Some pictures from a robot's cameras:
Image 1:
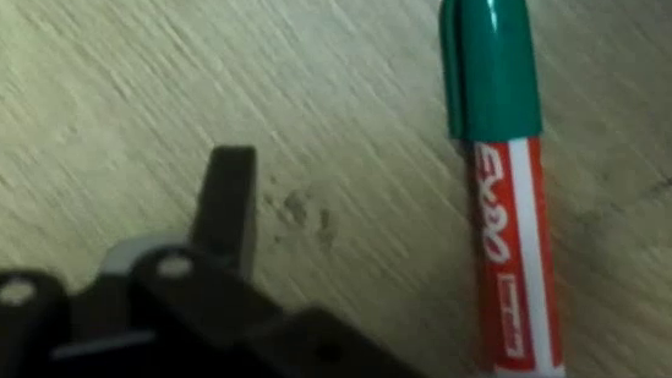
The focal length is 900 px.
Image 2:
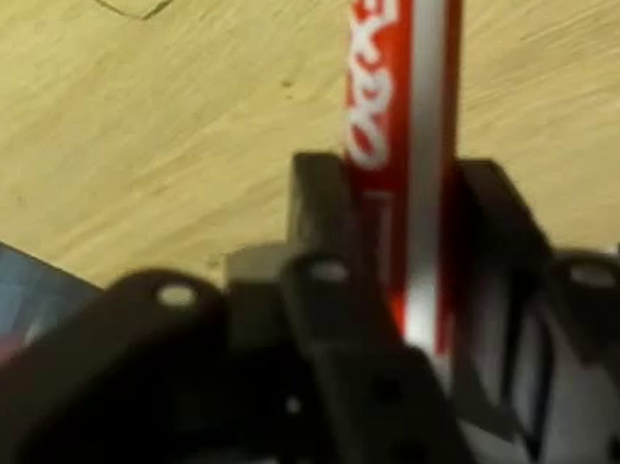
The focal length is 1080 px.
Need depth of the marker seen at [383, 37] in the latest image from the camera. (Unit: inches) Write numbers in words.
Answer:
Six inches.
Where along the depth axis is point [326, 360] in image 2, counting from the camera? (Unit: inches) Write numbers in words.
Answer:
Four inches.
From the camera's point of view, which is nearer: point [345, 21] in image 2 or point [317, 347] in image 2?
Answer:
Point [317, 347] in image 2.
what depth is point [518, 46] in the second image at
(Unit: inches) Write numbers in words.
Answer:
Seventeen inches.
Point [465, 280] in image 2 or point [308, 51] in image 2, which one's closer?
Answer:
Point [465, 280] in image 2.
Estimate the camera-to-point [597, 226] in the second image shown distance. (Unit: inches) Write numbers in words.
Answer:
Twenty-two inches.
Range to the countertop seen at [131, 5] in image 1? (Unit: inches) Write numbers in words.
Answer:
Ten inches.
